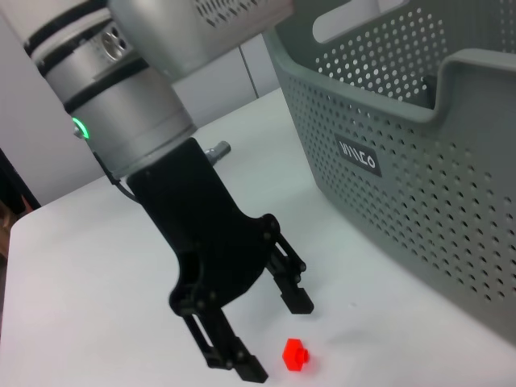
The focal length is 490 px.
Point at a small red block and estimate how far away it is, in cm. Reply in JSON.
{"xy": [295, 354], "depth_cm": 33.2}
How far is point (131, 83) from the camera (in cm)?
25.0
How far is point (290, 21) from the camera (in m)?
0.46
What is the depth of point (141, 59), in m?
0.25
